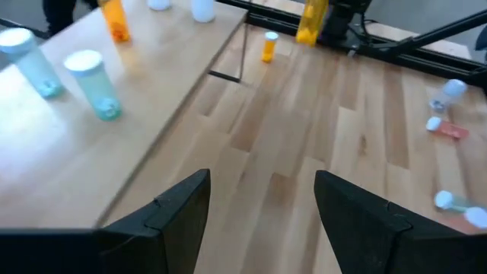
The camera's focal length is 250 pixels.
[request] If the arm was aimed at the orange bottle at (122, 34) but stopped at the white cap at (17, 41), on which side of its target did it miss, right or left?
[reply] Left.
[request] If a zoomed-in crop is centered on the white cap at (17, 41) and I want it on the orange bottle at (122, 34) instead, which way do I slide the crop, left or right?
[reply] Right.
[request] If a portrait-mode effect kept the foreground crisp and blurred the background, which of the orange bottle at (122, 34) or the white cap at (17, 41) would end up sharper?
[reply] The white cap.
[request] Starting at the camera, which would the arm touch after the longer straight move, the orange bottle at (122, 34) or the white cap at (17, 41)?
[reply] The orange bottle.
